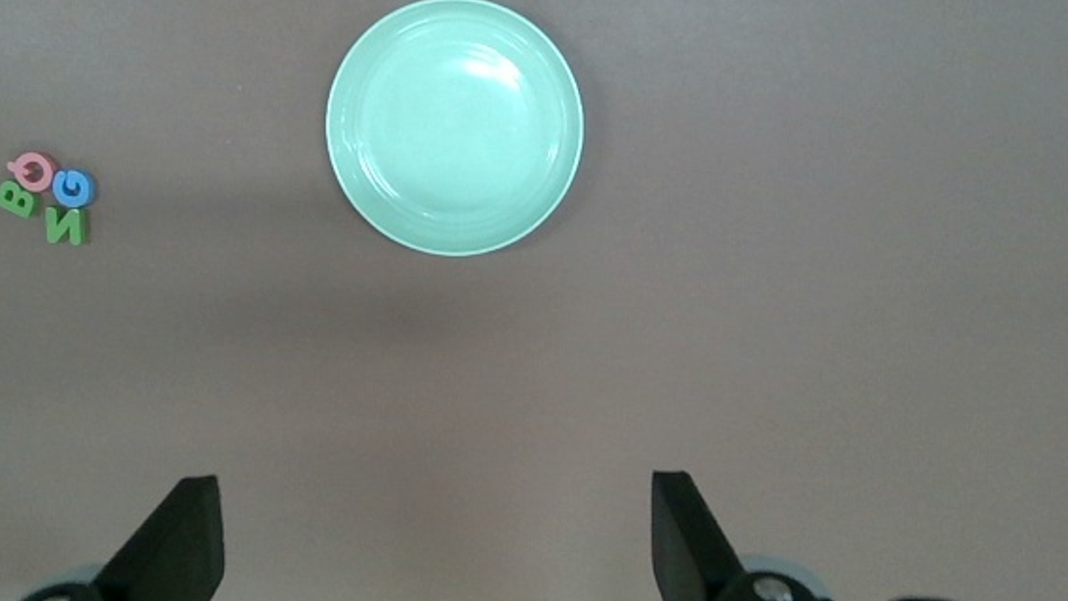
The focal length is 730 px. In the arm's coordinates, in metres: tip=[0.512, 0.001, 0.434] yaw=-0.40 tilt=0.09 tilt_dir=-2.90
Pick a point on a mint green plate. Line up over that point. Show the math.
Mint green plate: pixel (453, 115)
Spot straight below the gripper: (503, 205)
Gap right in the image: about -0.039 m
Gap up in the image: about 0.072 m
Image right, in the arm's axes = (cos(yaw), sin(yaw)) = (cos(-0.40), sin(-0.40)) = (0.921, -0.389)
Image up, in the arm's axes = (-sin(yaw), cos(yaw)) = (0.389, 0.921)
Move = gap right * image right + gap up * image up = -0.039 * (0.921, -0.389) + 0.072 * (0.389, 0.921) = (-0.008, 0.081) m
Target = tip + move = (0.512, 0.001) + (-0.008, 0.081) = (0.504, 0.082) m
Distance to move = sqrt((-0.008)^2 + 0.081^2) = 0.081 m
Lined up already (within 0.02 m)? 0.081 >= 0.02, so no
